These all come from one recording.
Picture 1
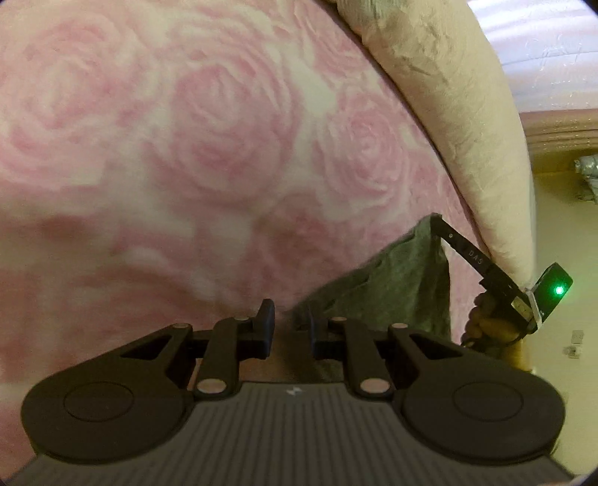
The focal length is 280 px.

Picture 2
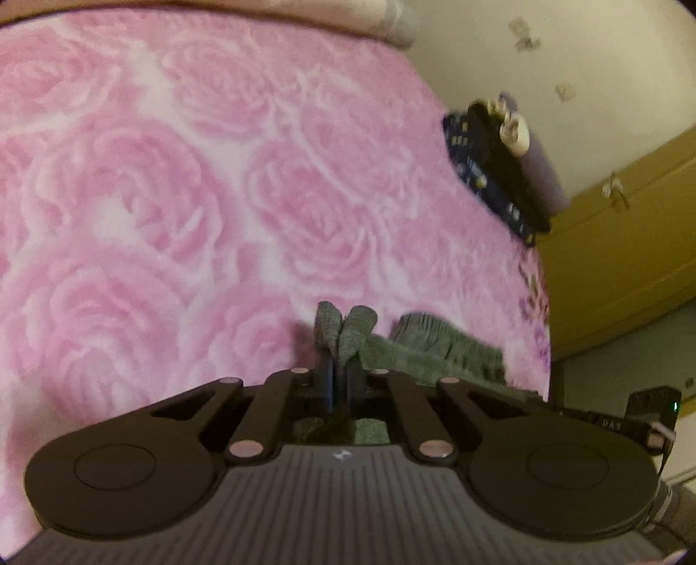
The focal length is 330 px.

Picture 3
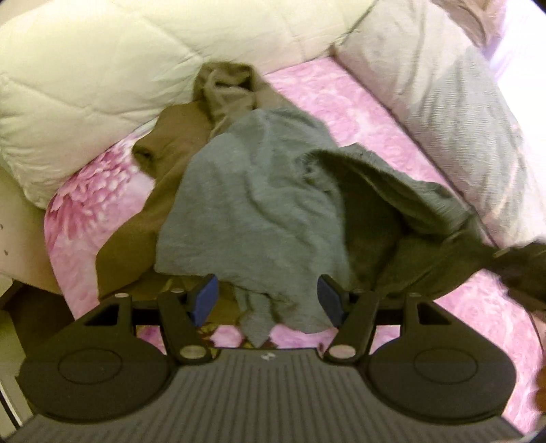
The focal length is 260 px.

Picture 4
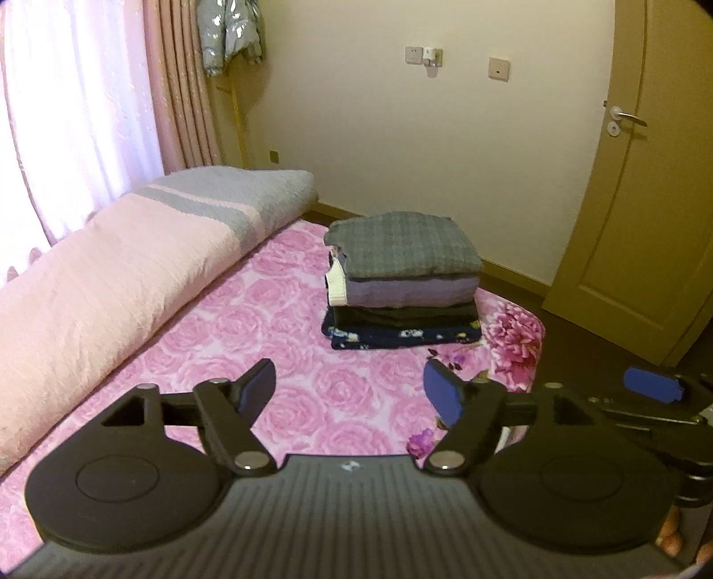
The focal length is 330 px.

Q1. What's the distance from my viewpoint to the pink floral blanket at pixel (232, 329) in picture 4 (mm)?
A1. 718mm

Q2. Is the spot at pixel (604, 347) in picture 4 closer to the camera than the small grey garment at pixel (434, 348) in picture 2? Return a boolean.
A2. False

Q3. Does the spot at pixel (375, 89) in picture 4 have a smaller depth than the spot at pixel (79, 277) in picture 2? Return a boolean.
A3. False

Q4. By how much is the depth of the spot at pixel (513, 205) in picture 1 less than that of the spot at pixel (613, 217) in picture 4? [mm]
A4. 583mm

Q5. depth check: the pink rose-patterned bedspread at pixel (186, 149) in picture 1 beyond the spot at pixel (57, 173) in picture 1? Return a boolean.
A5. True

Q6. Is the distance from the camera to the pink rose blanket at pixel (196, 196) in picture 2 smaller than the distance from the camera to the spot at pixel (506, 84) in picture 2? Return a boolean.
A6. True

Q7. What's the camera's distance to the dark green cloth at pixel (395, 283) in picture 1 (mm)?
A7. 259mm

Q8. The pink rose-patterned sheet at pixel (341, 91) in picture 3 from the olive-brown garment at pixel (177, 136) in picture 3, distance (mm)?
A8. 399mm

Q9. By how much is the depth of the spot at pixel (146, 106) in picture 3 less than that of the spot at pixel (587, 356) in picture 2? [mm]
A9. 1737mm

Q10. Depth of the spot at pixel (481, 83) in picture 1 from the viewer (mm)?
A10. 269mm

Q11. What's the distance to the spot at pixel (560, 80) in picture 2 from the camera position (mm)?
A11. 1124mm

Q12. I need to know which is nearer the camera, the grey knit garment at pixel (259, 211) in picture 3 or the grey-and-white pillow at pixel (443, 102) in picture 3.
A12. The grey knit garment

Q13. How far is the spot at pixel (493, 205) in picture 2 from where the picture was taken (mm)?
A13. 615mm

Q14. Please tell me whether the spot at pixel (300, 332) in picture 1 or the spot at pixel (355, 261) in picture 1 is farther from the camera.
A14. The spot at pixel (355, 261) in picture 1

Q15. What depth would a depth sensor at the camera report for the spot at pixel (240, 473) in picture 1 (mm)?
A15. 35mm

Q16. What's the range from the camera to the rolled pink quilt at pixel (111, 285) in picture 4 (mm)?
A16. 697mm

